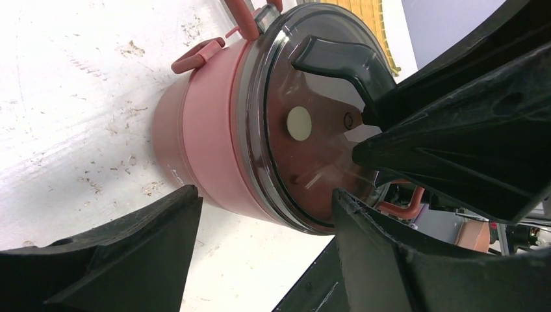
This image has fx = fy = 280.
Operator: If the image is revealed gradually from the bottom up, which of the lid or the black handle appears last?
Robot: The black handle
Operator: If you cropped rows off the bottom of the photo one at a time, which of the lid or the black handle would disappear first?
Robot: The lid
